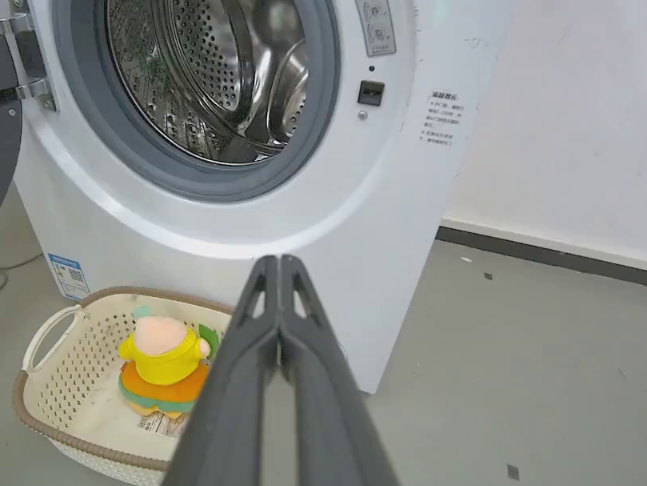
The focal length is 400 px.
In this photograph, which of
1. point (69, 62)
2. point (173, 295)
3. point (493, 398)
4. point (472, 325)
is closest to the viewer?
point (69, 62)

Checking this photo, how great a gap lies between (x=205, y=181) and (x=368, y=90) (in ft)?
0.77

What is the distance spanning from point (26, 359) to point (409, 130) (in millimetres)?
528

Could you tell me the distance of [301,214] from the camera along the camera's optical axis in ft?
1.60

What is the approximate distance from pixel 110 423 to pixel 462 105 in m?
0.63

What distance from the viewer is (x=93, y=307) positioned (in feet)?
1.84

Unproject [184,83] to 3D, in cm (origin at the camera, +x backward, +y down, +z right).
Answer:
(-80.7, -34.0, -29.5)

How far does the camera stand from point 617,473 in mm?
622

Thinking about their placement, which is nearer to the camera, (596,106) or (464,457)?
(464,457)

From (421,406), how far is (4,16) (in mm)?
802

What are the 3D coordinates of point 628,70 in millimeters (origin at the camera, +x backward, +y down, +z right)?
(-760, -312, 548)

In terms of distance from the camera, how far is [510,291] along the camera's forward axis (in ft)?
3.03

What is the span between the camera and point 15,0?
0.40 metres

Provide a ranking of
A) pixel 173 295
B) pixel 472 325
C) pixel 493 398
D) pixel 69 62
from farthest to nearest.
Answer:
pixel 472 325
pixel 493 398
pixel 173 295
pixel 69 62

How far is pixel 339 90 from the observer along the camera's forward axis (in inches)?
15.74

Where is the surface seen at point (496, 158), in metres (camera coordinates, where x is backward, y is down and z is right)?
(-0.897, -0.182, 0.370)

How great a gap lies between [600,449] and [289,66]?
833 millimetres

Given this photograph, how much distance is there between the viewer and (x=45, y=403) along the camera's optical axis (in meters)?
0.48

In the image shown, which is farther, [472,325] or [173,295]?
[472,325]

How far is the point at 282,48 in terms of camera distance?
0.74 m

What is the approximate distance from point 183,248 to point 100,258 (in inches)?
6.88

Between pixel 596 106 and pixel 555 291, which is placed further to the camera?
pixel 555 291

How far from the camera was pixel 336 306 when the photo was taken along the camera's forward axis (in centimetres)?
54.1
